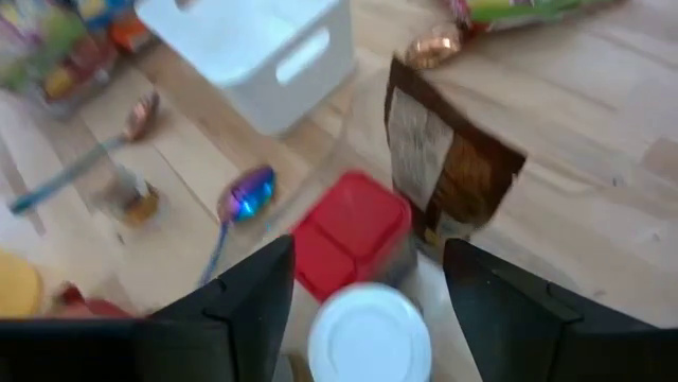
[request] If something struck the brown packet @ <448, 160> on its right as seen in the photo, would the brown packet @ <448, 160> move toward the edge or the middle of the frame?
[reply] the middle
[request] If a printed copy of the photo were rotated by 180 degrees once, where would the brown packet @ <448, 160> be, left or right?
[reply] left
